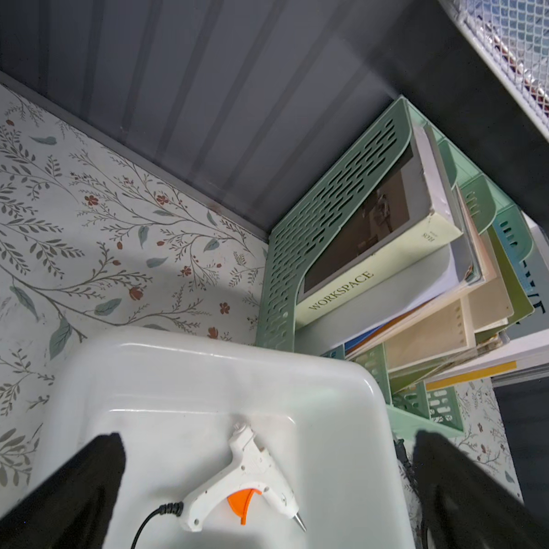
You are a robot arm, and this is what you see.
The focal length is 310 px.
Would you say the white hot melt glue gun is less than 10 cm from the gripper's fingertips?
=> no
